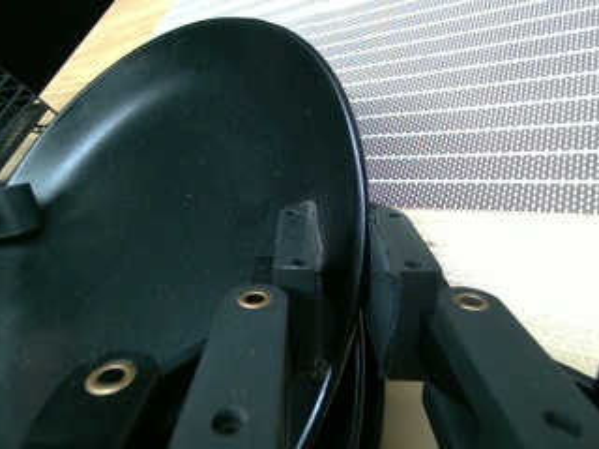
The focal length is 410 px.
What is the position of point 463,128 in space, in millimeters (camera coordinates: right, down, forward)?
(69, -40, 168)

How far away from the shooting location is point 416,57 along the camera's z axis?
0.205 meters

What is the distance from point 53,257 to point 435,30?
228mm

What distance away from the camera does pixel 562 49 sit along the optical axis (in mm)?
164

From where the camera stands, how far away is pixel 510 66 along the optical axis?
17.3 cm

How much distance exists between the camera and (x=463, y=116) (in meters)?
0.171

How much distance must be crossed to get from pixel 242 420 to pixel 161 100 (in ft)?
0.654

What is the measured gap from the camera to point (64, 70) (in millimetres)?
516

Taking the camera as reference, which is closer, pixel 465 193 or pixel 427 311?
pixel 427 311

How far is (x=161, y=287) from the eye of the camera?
0.570ft

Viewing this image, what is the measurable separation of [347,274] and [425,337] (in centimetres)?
2.5

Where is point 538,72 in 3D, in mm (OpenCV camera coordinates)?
(98, -63, 164)

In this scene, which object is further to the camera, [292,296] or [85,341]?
[85,341]

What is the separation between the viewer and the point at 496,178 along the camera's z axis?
0.149m

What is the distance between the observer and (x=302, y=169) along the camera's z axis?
0.481 ft

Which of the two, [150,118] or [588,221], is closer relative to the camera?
[588,221]

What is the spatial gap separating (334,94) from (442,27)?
0.119 meters
